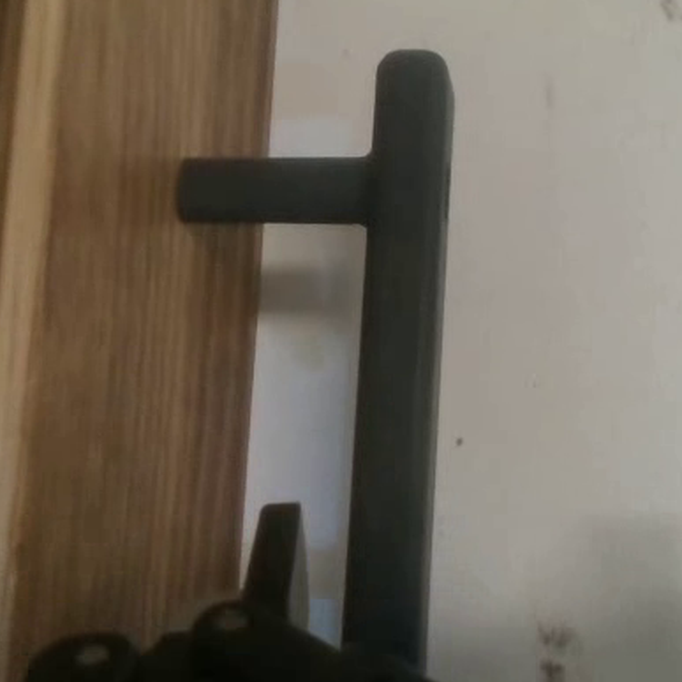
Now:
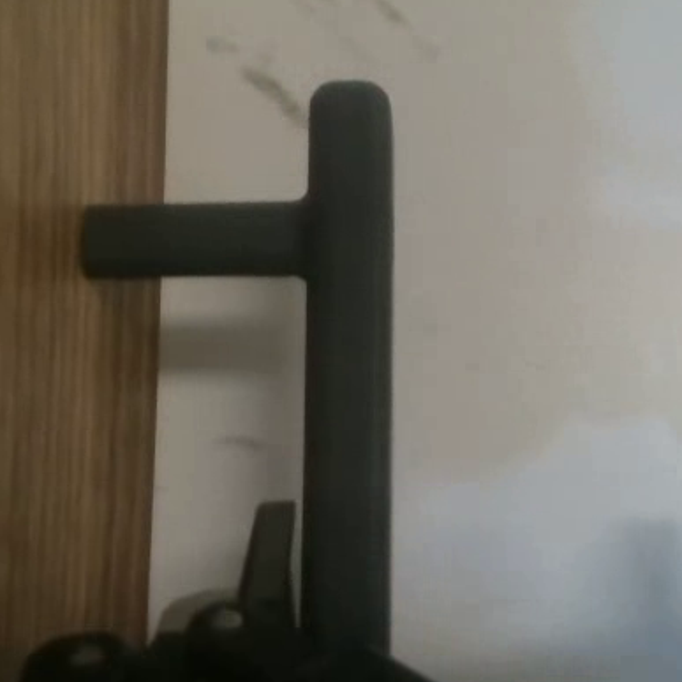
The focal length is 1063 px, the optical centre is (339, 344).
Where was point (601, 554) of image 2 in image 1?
out of view
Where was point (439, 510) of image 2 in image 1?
out of view
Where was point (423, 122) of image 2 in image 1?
out of view
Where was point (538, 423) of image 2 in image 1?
out of view
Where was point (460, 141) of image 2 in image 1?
out of view
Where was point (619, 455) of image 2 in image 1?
out of view
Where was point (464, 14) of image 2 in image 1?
out of view
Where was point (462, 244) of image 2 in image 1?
out of view
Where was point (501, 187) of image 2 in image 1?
out of view
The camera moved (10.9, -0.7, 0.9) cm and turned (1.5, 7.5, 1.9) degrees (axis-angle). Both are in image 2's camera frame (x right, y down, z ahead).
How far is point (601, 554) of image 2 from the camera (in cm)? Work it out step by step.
Match in image 1: out of view, so can't triangulate
Depth by eye ≈ 23.9 cm
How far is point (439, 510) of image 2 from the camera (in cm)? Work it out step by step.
Match in image 1: out of view, so can't triangulate
Depth by eye ≈ 24.4 cm
